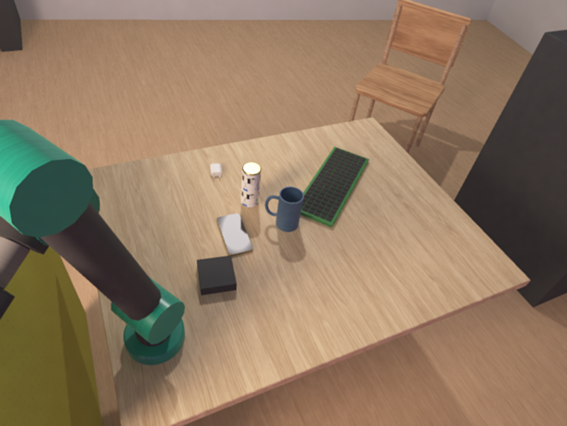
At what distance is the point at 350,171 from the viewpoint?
1406 millimetres

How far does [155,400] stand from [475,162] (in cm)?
191.1

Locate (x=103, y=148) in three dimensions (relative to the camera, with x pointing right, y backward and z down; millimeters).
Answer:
(-1085, -2556, -386)

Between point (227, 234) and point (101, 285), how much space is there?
52.8 centimetres

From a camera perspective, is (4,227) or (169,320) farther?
(169,320)

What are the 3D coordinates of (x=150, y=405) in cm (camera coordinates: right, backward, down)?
(-26.7, -85.4, 38.5)

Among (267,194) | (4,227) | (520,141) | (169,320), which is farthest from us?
(520,141)

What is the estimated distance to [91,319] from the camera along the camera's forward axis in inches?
70.41

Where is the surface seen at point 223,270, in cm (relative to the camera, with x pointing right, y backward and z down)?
(-15.0, -106.4, 14.5)

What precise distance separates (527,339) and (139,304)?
6.069 ft

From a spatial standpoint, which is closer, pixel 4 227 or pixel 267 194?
pixel 4 227

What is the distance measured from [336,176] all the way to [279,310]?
529mm

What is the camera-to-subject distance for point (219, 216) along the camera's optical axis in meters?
1.229

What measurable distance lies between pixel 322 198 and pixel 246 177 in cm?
26.1

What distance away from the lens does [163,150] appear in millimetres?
2603

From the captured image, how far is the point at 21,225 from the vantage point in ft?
1.483

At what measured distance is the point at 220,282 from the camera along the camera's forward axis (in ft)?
3.406

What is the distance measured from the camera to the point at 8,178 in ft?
1.414

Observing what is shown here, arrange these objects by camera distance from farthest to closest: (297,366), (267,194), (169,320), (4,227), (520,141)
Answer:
(520,141)
(267,194)
(297,366)
(169,320)
(4,227)

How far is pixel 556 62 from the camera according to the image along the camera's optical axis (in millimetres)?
1683

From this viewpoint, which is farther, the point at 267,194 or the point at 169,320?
the point at 267,194

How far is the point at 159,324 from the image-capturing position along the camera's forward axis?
82.2 cm

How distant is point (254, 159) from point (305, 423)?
3.262 feet
